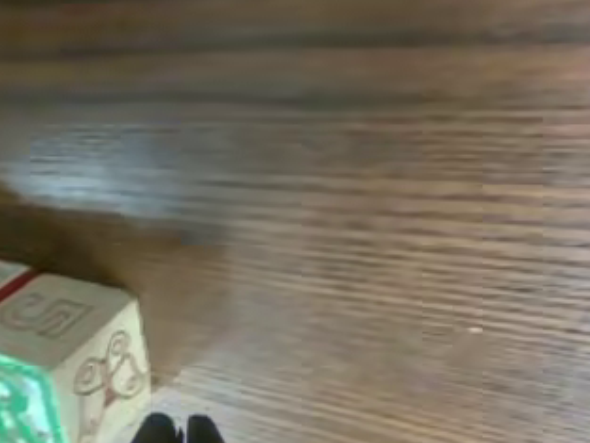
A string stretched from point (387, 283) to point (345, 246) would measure 10 millimeters.
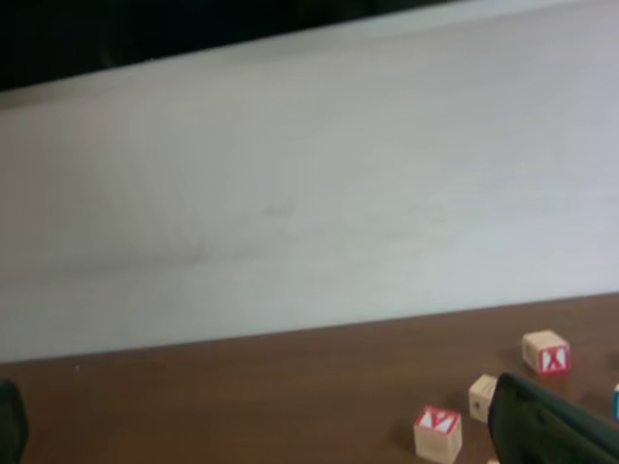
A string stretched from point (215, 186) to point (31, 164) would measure 252 millimeters.
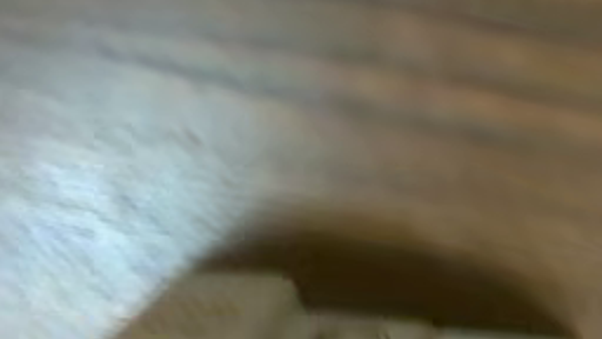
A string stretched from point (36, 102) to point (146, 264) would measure 43 millimeters.
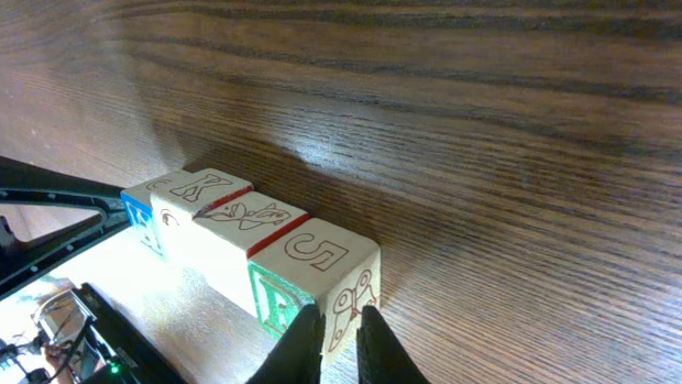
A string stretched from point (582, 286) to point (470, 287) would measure 27 millimeters.
